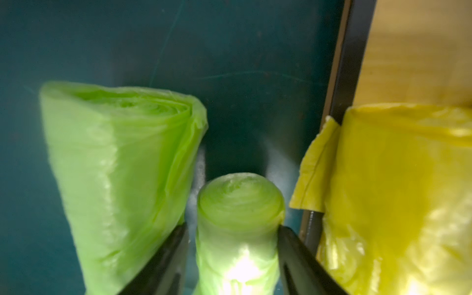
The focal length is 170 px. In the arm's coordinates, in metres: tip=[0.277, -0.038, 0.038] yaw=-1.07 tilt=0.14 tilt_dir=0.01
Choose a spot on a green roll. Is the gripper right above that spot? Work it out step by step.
Green roll: pixel (240, 204)
Going straight down, the gripper lands at: (233, 235)
Offset right in the image ≈ 0.003 m
Offset up in the image ≈ 0.021 m
Image right, in the arm's axes = (cos(yaw), sin(yaw)) = (cos(-1.07), sin(-1.07)) = (0.480, -0.877)
Image up, in the arm's axes = (-sin(yaw), cos(yaw)) = (0.877, 0.480)
Move = offset right * image right + offset up * image up = 0.003 * (0.480, -0.877) + 0.021 * (0.877, 0.480) = (0.020, 0.007) m
Target = tip + move = (0.277, -0.038) + (0.020, 0.007) = (0.297, -0.031) m
Length of the move = sqrt(0.020^2 + 0.007^2) = 0.021 m
Lined up (within 0.02 m)? 0.021 >= 0.02, so no
